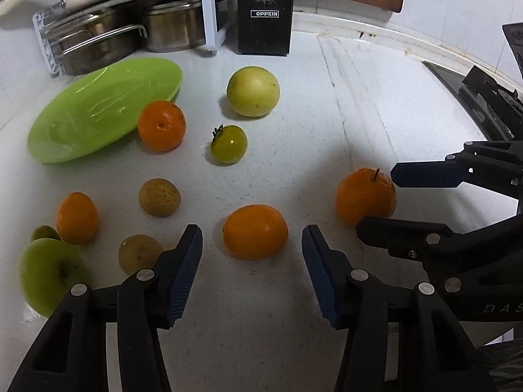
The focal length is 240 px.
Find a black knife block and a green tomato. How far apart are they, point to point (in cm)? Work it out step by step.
Black knife block: at (264, 2), depth ≈ 28.8 cm
Green tomato: at (230, 143), depth ≈ 17.3 cm
Gap across the image ≈ 23.0 cm
Depth gap = 28.8 - 17.3 = 11.5 cm
Straight-line distance = √(gap across the image² + depth gap²) = √(23.0² + 11.5²) = 25.7 cm
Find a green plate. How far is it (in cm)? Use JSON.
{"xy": [101, 108], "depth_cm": 25.1}
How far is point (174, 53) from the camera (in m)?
0.38
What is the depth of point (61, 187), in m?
0.17
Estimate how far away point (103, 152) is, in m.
0.20
